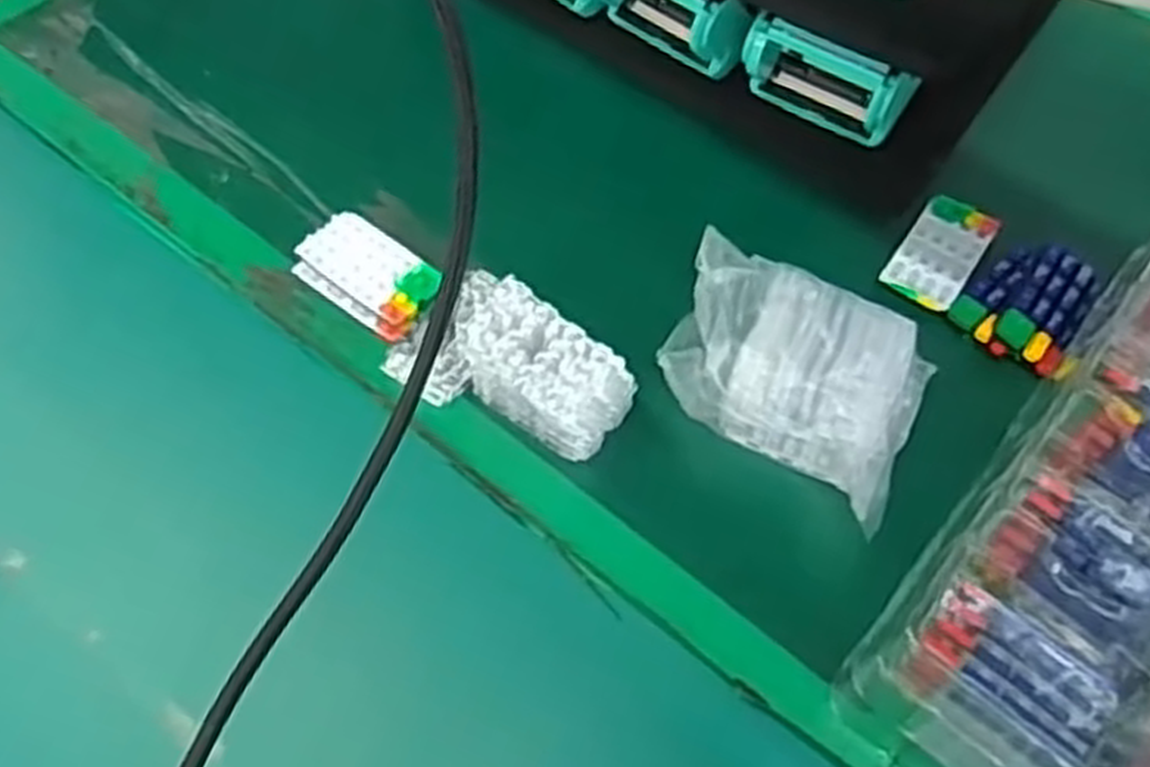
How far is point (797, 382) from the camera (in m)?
0.439
